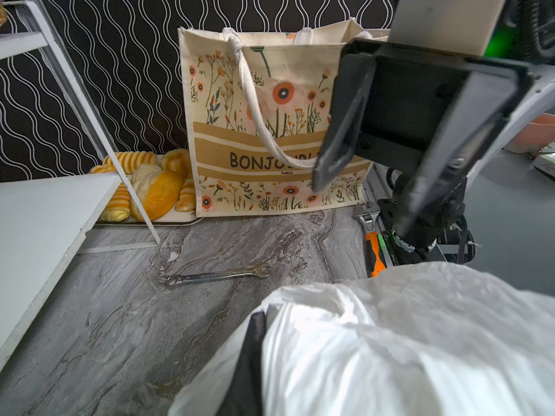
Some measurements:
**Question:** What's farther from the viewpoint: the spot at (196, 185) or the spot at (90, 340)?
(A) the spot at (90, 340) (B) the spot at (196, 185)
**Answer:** B

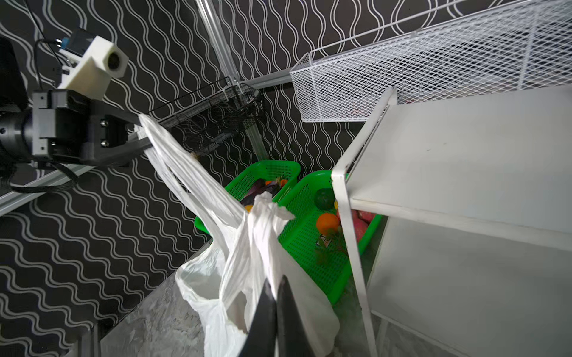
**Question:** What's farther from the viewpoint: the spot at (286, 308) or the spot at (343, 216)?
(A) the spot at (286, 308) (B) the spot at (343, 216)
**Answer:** B

